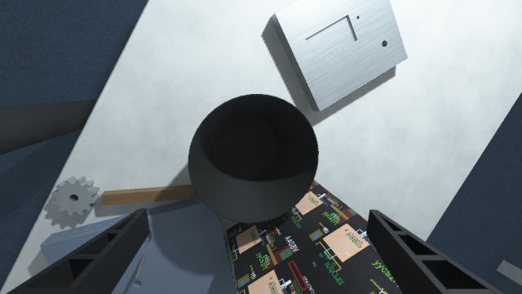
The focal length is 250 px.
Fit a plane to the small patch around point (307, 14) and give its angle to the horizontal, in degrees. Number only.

0

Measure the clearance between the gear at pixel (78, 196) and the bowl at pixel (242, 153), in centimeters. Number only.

13.8

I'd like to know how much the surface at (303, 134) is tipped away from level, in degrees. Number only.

71

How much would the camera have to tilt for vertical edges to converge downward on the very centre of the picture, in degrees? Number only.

18

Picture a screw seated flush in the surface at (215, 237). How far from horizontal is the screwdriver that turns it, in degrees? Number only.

90

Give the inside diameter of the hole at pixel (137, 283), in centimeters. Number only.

1.0

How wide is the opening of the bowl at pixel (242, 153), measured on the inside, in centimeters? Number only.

15.1

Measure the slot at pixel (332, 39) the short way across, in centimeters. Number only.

3.6

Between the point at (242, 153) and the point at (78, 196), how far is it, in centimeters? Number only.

21.3

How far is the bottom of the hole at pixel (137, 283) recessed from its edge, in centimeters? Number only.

0.3

